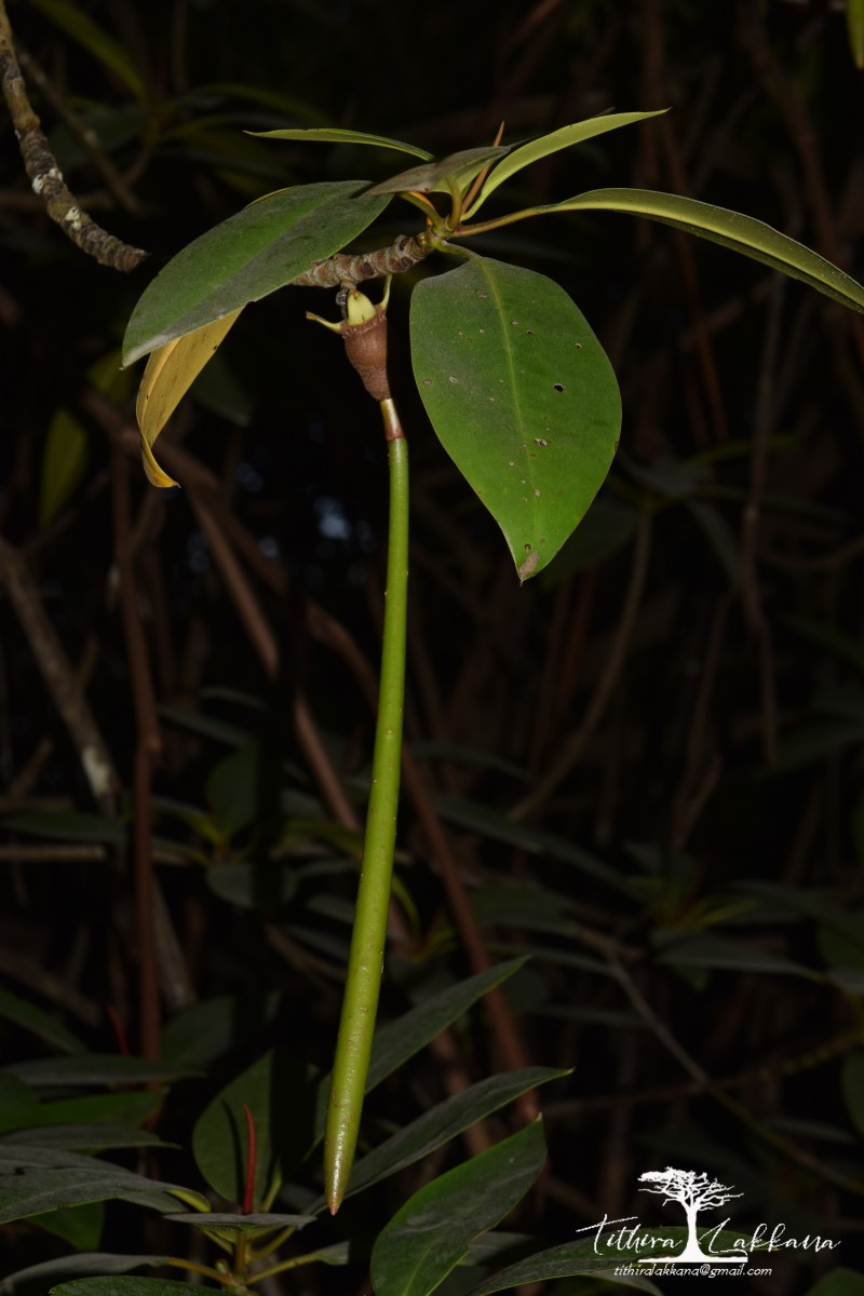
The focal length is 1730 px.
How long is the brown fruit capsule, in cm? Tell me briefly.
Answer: Roughly 3.7 centimetres at its longest.
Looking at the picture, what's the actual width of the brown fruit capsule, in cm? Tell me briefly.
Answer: Somewhere near 1.4 centimetres.
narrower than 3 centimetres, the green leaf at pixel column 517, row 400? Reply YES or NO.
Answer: NO
